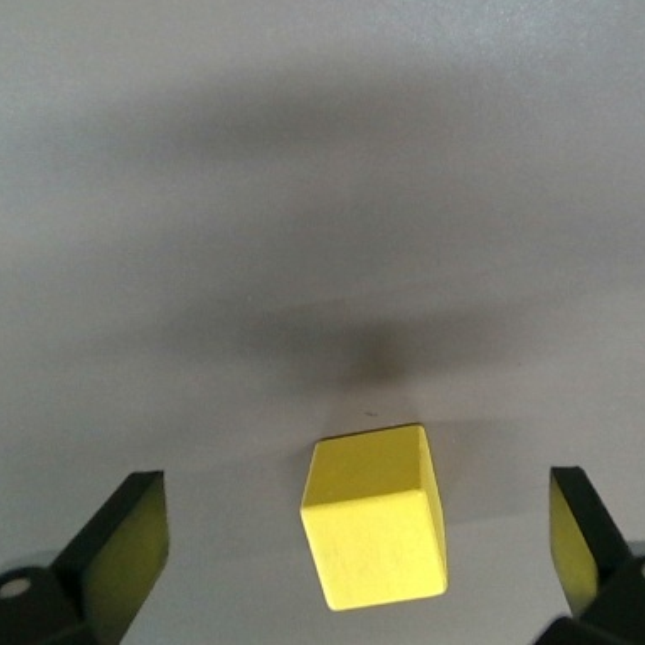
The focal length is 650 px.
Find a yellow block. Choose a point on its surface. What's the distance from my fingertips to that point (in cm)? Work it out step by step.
Where the fingertips would meet: at (358, 480), depth ~ 16.4 cm
Yellow block: at (369, 509), depth ~ 24.8 cm
Forward = object depth - fingertip depth = 24.8 - 16.4 = 8.4 cm
Right of the fingertips ~ -0.1 cm
Down from the fingertips ~ 4.2 cm
Straight-line distance = sqrt(forward**2 + right**2 + down**2) = sqrt(8.4**2 + (-0.1)**2 + 4.2**2) = 9.4 cm
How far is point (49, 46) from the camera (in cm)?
25.2
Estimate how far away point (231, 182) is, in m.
0.265
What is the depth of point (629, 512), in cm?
30.2
